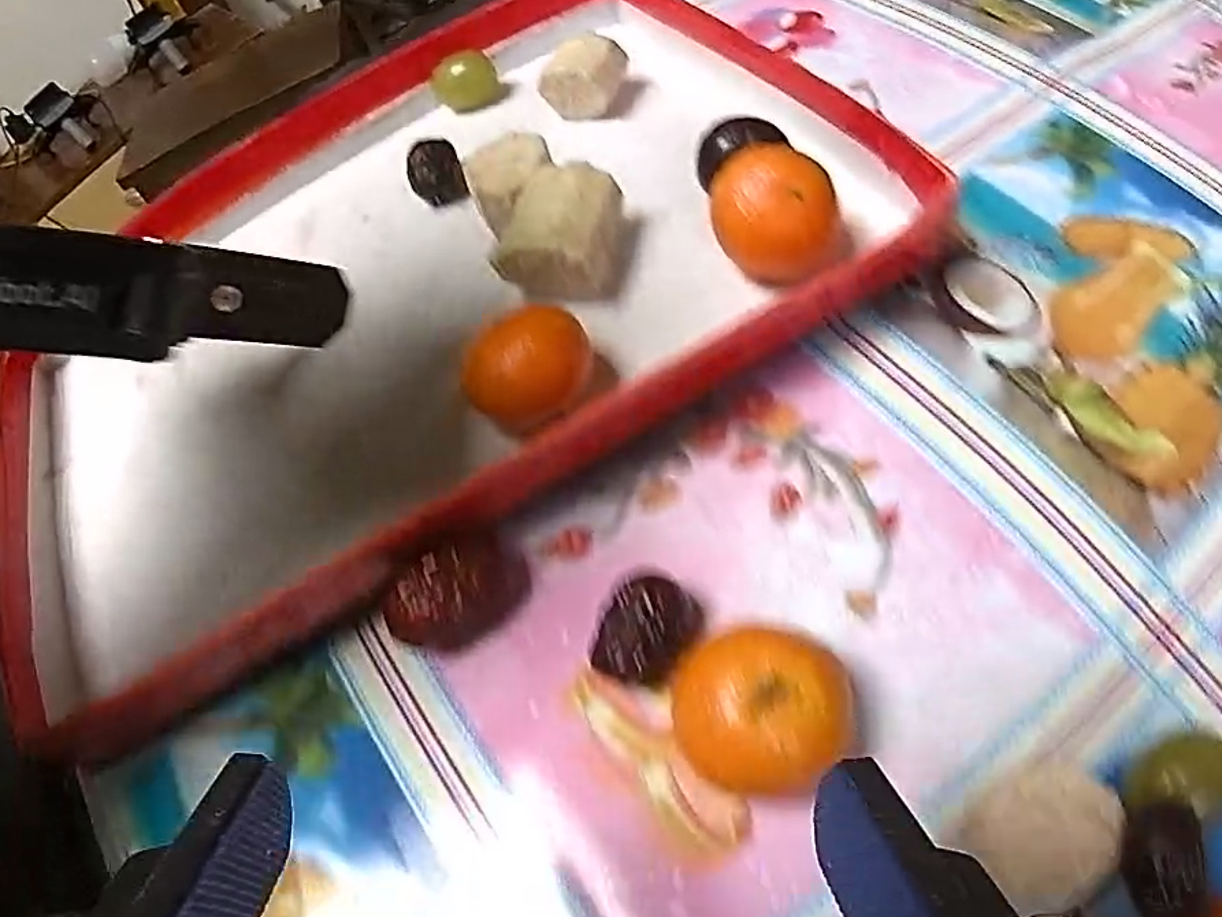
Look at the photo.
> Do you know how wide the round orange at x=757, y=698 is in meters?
~0.035 m
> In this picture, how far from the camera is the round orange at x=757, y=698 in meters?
~0.150 m
